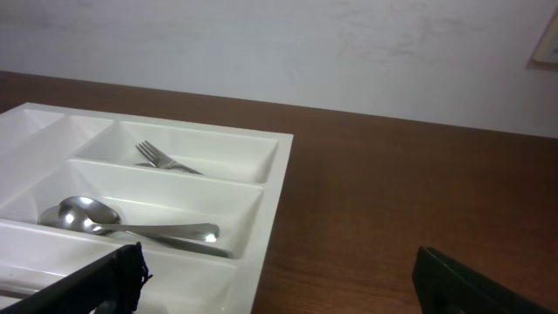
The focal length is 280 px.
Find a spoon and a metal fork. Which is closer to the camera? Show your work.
Spoon: at (84, 215), depth ≈ 30.6 cm
Metal fork: at (155, 156), depth ≈ 42.9 cm
Depths: 30.6 < 42.9
Closer to the camera: spoon
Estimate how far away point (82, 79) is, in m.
0.711
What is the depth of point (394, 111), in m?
0.592
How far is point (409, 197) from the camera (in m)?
0.391
